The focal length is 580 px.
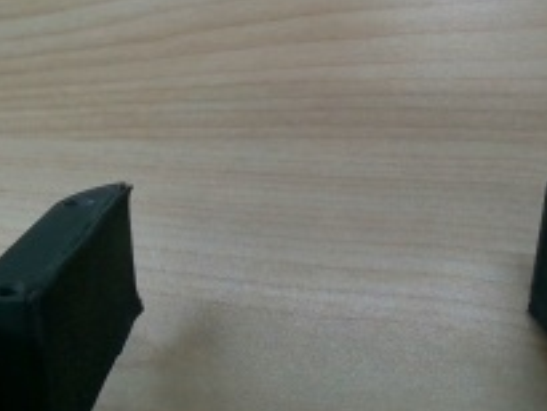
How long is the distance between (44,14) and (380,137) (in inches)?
4.26

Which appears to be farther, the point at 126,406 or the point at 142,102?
the point at 142,102

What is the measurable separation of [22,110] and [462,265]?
116 mm

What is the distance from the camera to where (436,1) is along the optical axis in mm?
145

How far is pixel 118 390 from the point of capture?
112mm

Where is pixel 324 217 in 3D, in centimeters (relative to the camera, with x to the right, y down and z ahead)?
(1.1, 0.2, 12.1)

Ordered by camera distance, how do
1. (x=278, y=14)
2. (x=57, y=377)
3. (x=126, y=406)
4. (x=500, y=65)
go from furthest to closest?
(x=278, y=14) > (x=500, y=65) > (x=126, y=406) > (x=57, y=377)

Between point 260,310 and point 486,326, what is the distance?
42mm

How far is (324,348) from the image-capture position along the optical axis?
10.9cm

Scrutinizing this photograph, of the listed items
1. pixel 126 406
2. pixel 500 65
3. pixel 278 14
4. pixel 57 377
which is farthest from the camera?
pixel 278 14

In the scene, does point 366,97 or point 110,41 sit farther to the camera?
point 110,41

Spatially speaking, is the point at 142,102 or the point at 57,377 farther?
the point at 142,102

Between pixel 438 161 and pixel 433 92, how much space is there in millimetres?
19

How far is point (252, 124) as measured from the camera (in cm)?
13.7

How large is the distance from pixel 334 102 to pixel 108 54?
0.065 meters

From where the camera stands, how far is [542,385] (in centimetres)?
9.9

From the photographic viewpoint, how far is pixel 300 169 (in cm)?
12.8

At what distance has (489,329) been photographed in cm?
10.5

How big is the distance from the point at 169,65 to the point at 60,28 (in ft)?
0.130

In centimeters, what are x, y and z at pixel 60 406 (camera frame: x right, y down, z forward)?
(-2.5, 2.4, 7.0)

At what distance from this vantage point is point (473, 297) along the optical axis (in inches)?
4.25

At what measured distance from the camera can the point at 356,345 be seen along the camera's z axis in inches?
4.25

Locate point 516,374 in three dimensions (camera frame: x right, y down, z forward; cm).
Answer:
(4.2, 2.9, 10.0)
